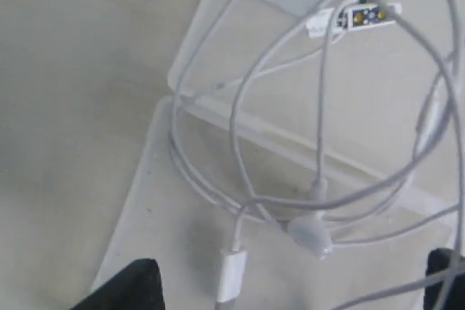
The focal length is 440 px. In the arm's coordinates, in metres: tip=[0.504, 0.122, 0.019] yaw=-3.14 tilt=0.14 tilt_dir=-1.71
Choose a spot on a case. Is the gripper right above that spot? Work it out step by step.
Case: pixel (144, 234)
Spot straight below the gripper: (286, 236)
Error right in the image ≈ -0.050 m
Error up in the image ≈ -0.001 m
Image right, in the arm's axes = (cos(yaw), sin(yaw)) = (cos(-3.14), sin(-3.14)) = (-1.000, -0.002)
Image up, in the arm's axes = (-sin(yaw), cos(yaw)) = (0.002, -1.000)
Move = error right * image right + error up * image up = -0.050 * (-1.000, -0.002) + (-0.001) * (0.002, -1.000) = (0.050, 0.001) m
Goal = tip + move = (0.504, 0.122) + (0.050, 0.001) = (0.554, 0.123) m
Distance to move = sqrt(0.050^2 + 0.001^2) = 0.050 m
Lined up (within 0.02 m)? 0.050 >= 0.02, so no
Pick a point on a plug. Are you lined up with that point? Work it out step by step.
Plug: pixel (229, 281)
Spot straight below the gripper: (286, 236)
Error right in the image ≈ -0.020 m
Error up in the image ≈ -0.017 m
Image right, in the arm's axes = (cos(yaw), sin(yaw)) = (cos(-3.14), sin(-3.14)) = (-1.000, -0.002)
Image up, in the arm's axes = (-sin(yaw), cos(yaw)) = (0.002, -1.000)
Move = error right * image right + error up * image up = -0.020 * (-1.000, -0.002) + (-0.017) * (0.002, -1.000) = (0.020, 0.017) m
Goal = tip + move = (0.504, 0.122) + (0.020, 0.017) = (0.524, 0.139) m
Distance to move = sqrt(0.020^2 + 0.017^2) = 0.026 m
Lined up (within 0.02 m)? 0.026 >= 0.02, so no
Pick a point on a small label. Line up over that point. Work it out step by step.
Small label: pixel (359, 18)
Spot straight below the gripper: (286, 236)
Error right in the image ≈ 0.022 m
Error up in the image ≈ 0.074 m
Image right, in the arm's axes = (cos(yaw), sin(yaw)) = (cos(-3.14), sin(-3.14)) = (-1.000, -0.002)
Image up, in the arm's axes = (-sin(yaw), cos(yaw)) = (0.002, -1.000)
Move = error right * image right + error up * image up = 0.022 * (-1.000, -0.002) + 0.074 * (0.002, -1.000) = (-0.022, -0.074) m
Goal = tip + move = (0.504, 0.122) + (-0.022, -0.074) = (0.482, 0.048) m
Distance to move = sqrt((-0.022)^2 + (-0.074)^2) = 0.077 m
Lined up before the move (within 0.02 m)? 0.077 >= 0.02, so no
